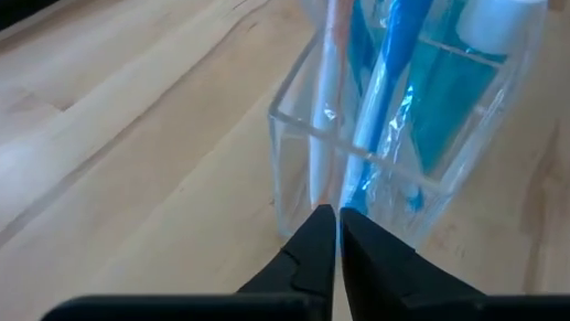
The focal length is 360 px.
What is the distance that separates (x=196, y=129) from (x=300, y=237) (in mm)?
198

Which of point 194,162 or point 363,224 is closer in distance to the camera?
point 363,224

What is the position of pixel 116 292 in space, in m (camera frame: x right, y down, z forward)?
(-0.089, 0.070, 0.193)

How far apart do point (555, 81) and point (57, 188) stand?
15.49 inches

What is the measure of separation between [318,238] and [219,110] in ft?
0.69

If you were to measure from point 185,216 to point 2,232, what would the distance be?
106 mm

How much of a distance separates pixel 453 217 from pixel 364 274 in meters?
0.16

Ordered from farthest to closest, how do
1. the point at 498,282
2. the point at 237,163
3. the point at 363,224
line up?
the point at 237,163, the point at 498,282, the point at 363,224

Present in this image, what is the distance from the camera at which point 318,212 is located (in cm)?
10.1

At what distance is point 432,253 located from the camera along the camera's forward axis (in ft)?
0.66

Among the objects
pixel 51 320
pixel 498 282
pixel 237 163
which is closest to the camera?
pixel 51 320

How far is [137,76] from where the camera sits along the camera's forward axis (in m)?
0.30

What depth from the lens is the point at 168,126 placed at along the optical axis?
267 mm

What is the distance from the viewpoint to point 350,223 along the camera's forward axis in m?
0.09

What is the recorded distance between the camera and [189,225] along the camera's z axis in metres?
0.22

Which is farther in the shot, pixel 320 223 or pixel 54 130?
pixel 54 130

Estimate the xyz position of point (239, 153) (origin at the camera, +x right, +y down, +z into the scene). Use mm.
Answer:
(-31, -5, 250)

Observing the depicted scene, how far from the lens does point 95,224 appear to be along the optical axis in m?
0.22

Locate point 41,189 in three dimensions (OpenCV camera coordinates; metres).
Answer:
(-0.156, 0.018, 0.235)

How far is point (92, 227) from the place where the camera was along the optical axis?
21.8 centimetres

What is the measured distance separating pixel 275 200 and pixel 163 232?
6.9cm

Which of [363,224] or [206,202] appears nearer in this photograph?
[363,224]

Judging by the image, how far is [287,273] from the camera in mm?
66
